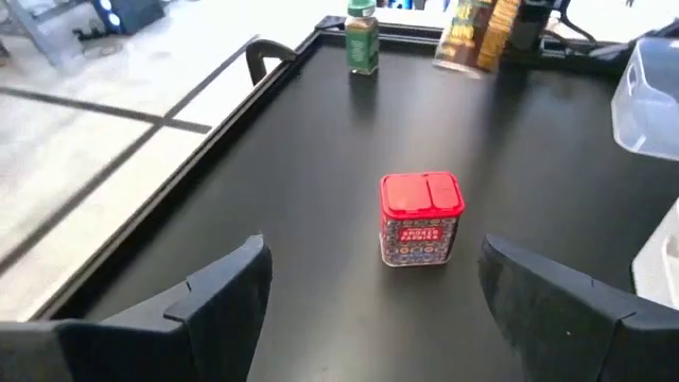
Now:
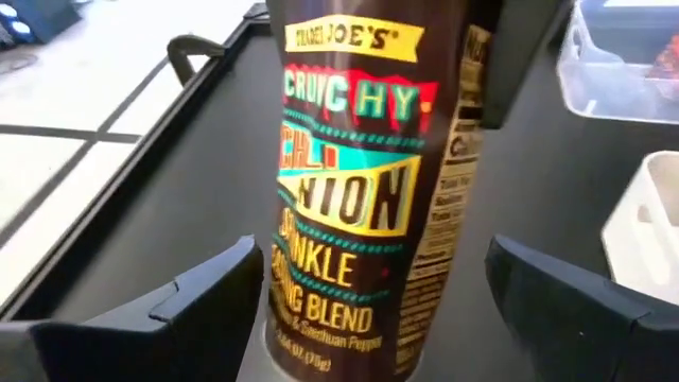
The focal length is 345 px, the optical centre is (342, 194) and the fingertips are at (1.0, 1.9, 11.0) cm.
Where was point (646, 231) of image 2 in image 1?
[673, 266]
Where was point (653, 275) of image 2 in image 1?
[673, 302]
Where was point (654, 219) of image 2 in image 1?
out of view
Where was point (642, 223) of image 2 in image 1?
[670, 258]
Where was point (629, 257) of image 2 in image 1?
[656, 287]
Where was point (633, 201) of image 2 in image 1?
[664, 236]
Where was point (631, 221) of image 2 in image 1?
[661, 255]
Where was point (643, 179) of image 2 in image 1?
[675, 216]
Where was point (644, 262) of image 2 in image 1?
[669, 293]
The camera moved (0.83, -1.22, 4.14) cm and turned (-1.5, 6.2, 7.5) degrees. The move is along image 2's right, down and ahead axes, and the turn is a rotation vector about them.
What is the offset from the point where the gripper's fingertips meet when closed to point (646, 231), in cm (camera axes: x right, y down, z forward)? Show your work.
Match in image 1: (673, 266)
Lens distortion: small
Without the rotation = (673, 266) rotated by (1.5, -6.2, -7.5) degrees = (612, 213)
Parallax in x = 612 - 646 = -34 px
Pixels from centre = 612 - 342 = 270 px
Depth = (focal length * move right - pixels from centre * move ahead) / parallax = (345 * 0.83 - 270 * 4.14) / (-34) = (286.35 - 1117.8) / (-34) = -831.45 / (-34) = 24.5 cm
Right of the camera: about 21.9 cm
Down from the camera: about 2.7 cm
From the fingertips = (right, down, depth) - fingertips = (21.9, 2.7, 24.5) - (1.0, 1.9, 11.0) = (20.9, 0.8, 13.5) cm
Between the fingers? no
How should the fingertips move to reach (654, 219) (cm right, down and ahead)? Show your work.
Match in image 1: out of view, so can't triangulate
Depth: about 23.4 cm
Right of the camera: about 21.5 cm
Down from the camera: about 1.7 cm
From the fingertips = (right, down, depth) - fingertips = (21.5, 1.7, 23.4) - (1.0, 1.9, 11.0) = (20.5, -0.2, 12.4) cm
Between the fingers? no
